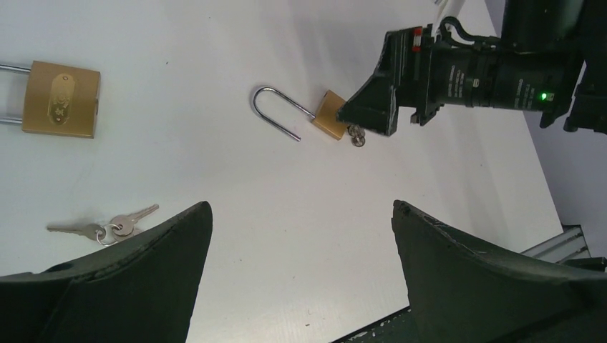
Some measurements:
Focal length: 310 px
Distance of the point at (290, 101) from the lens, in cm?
39.9 cm

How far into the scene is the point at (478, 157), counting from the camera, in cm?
55.6 cm

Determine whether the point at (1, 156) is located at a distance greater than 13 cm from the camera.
Yes

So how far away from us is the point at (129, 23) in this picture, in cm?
33.0 cm

